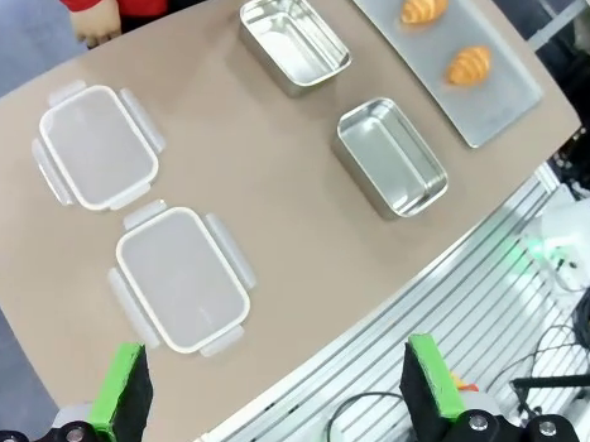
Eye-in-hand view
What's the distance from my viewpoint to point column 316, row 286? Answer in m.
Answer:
0.665 meters.
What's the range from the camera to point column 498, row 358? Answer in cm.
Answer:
87.5 centimeters.
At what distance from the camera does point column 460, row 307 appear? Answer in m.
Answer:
0.880 meters.
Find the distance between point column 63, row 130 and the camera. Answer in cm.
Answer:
62.0 centimeters.
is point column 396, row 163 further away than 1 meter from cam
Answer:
No.
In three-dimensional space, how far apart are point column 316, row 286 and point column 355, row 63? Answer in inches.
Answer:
16.2 inches.
